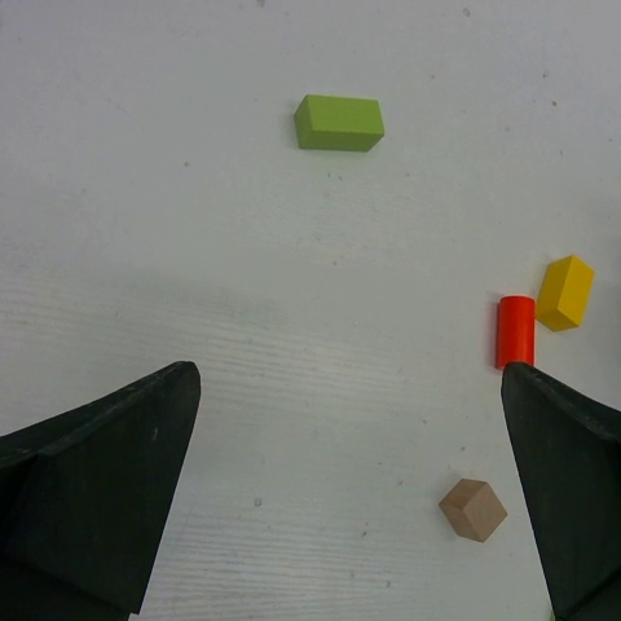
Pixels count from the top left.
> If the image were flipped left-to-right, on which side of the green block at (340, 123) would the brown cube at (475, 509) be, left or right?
left
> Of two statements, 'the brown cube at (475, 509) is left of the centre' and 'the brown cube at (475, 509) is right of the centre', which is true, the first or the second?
the second
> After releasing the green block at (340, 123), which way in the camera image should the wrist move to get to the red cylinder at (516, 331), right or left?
right
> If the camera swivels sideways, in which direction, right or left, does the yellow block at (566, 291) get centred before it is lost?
right
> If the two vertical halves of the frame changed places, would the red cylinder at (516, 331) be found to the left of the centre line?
yes
